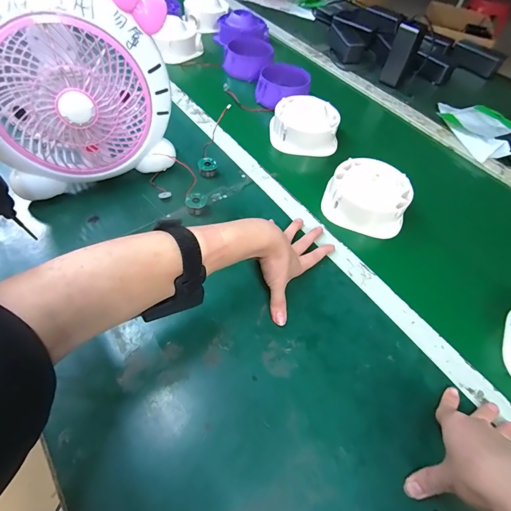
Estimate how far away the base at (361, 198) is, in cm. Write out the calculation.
Opposite edges: (328, 181), (406, 211)
Actual size ~ 14.2 cm
Size in the image = sqrt((406 - 328)**2 + (211 - 181)**2) = 84 px
Focal length ~ 310 px
Distance from the camera = focal length * actual size / size in the image = 310 * 14.2 / 84 = 52.4 cm
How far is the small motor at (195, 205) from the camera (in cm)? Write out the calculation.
Opposite edges: (195, 192), (195, 215)
Actual size ~ 3.6 cm
Size in the image = 215 - 192 = 23 px
Distance from the camera = focal length * actual size / size in the image = 310 * 3.6 / 23 = 48.5 cm
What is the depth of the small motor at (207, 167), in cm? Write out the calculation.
Opposite edges: (207, 157), (207, 177)
Actual size ~ 3.6 cm
Size in the image = 177 - 157 = 20 px
Distance from the camera = focal length * actual size / size in the image = 310 * 3.6 / 20 = 55.8 cm
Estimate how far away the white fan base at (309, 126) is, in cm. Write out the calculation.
Opposite edges: (269, 125), (339, 125)
Actual size ~ 14.2 cm
Size in the image = 339 - 269 = 70 px
Distance from the camera = focal length * actual size / size in the image = 310 * 14.2 / 70 = 62.9 cm
